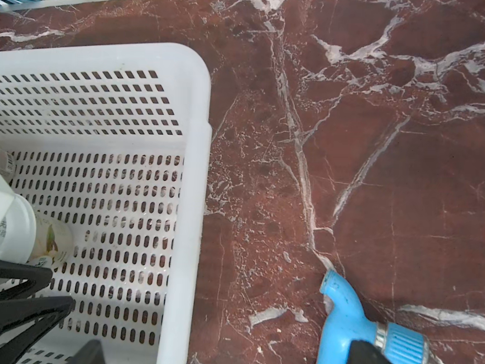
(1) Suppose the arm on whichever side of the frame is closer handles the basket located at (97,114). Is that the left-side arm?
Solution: yes
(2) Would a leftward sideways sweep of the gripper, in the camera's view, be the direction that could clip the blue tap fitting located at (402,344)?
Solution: no
